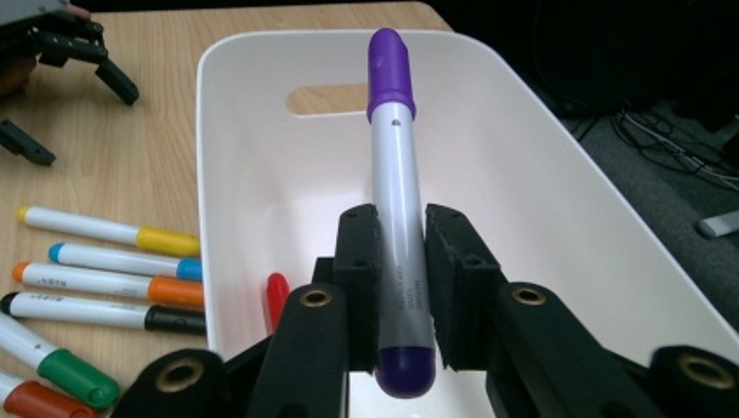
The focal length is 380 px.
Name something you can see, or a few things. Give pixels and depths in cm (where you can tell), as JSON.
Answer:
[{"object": "purple-capped white marker", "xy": [393, 157], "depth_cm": 11.3}, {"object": "red cap", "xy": [277, 295]}, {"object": "bin", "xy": [210, 175]}]

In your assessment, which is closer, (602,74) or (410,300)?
(410,300)

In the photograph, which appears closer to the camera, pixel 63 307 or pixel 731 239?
pixel 63 307

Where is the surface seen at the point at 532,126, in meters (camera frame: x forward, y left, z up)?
(0.221, -0.096, 0.049)

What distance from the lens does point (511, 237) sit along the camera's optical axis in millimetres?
254

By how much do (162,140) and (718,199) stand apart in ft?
6.078

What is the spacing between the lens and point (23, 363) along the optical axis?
22.7cm

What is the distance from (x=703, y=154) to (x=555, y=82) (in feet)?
2.389

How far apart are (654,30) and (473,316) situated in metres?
1.663

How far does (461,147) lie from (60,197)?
316 mm

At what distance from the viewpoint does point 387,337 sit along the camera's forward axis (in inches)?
3.33

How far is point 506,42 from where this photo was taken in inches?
55.09

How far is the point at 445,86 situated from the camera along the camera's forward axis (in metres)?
0.270

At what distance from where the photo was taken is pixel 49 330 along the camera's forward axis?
0.240 m

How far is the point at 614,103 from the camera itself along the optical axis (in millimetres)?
1559

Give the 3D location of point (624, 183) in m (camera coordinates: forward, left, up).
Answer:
(1.397, -0.951, 0.094)

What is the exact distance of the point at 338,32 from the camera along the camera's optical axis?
0.742 feet

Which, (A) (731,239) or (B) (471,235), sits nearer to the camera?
(B) (471,235)
